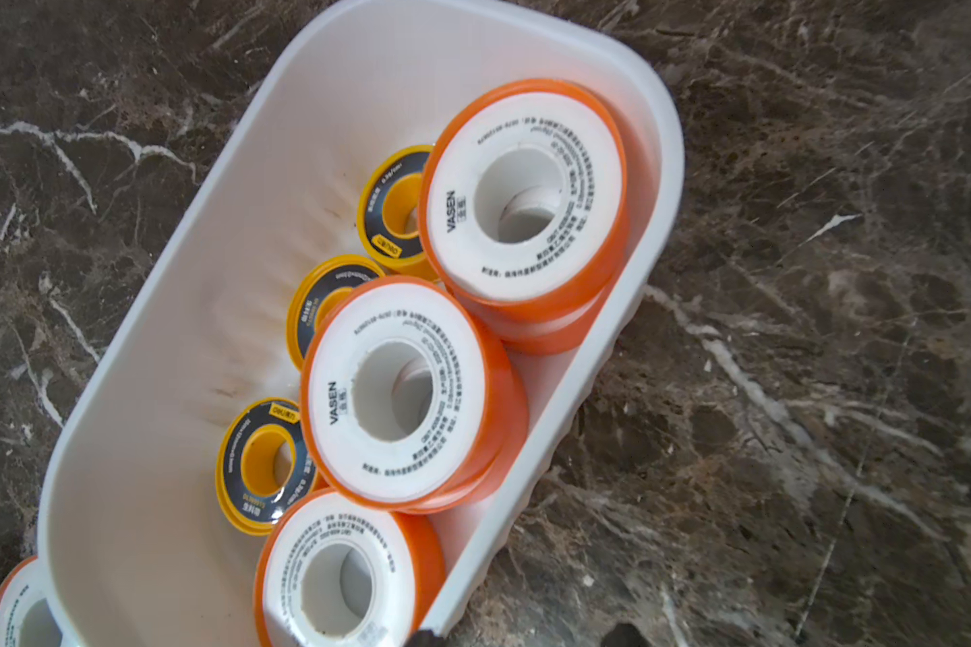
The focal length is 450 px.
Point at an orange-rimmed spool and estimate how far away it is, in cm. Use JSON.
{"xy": [414, 409], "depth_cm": 15.8}
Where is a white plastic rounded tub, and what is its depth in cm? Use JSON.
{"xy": [392, 61], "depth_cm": 18.1}
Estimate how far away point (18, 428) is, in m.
0.283
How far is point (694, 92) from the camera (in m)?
0.194
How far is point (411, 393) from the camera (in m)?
0.157
